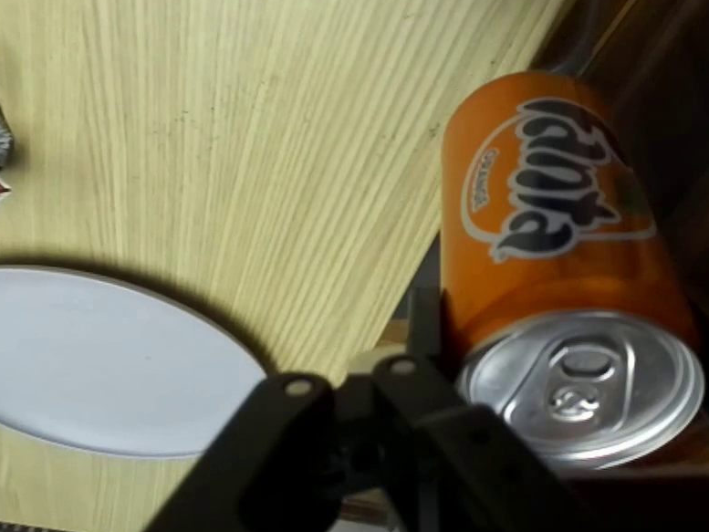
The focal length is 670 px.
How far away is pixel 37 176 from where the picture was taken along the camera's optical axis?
401 mm

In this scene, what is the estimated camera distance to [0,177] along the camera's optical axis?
1.231 feet

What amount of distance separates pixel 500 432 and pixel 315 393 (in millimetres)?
35

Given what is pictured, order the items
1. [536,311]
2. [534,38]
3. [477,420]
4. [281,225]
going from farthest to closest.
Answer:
[281,225] > [534,38] > [536,311] > [477,420]

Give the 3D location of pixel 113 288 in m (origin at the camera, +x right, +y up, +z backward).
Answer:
(-0.155, -0.015, -0.459)

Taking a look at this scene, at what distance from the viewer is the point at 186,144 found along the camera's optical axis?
0.369 meters

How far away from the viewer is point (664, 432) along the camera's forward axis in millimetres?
143

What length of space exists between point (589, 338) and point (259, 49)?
0.238m

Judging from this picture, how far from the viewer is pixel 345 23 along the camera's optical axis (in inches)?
11.91

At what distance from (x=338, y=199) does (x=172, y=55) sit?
11.4 cm

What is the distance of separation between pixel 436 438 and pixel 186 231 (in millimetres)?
347

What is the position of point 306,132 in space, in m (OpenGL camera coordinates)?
(-0.024, 0.069, -0.352)

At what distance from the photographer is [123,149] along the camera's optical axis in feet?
1.238

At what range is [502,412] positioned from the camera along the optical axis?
14.6cm

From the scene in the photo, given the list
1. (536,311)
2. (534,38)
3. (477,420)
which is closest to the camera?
(477,420)

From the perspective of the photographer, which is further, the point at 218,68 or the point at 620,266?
the point at 218,68

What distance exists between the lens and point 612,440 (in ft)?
0.482

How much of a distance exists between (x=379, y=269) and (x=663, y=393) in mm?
295

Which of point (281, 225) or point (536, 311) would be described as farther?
point (281, 225)

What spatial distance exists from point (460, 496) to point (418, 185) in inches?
11.51

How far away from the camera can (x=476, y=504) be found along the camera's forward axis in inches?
3.27

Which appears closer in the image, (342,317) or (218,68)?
(218,68)

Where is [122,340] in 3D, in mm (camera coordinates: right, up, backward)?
(-165, -54, -506)
